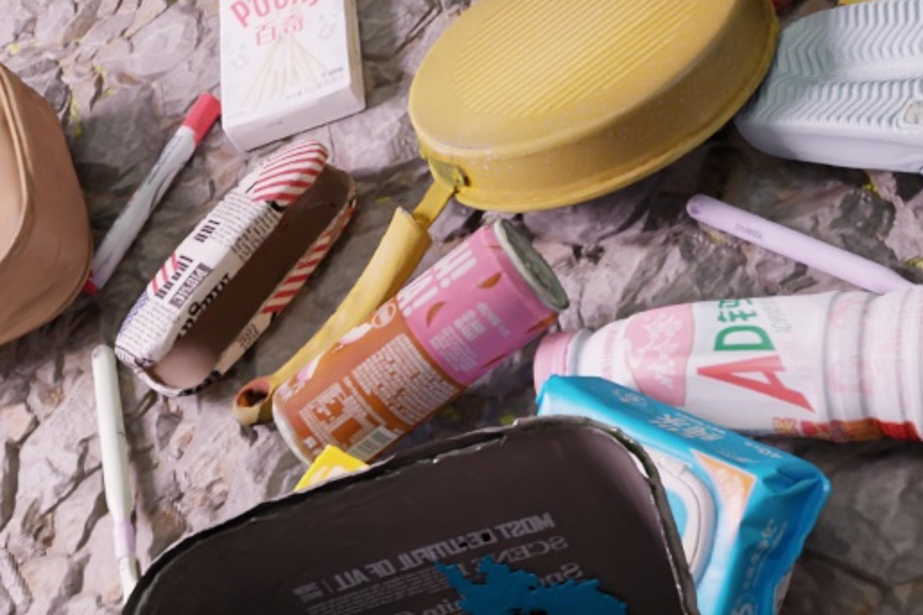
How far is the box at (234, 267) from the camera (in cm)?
89.7
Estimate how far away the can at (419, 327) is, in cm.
79.8
